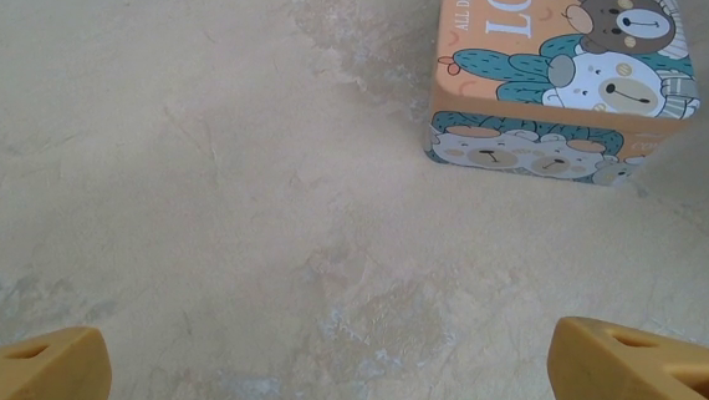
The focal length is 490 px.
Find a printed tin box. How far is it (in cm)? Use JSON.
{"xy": [564, 80], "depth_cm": 24.8}
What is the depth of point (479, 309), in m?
0.264
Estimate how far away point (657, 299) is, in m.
0.260
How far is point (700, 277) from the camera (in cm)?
26.4
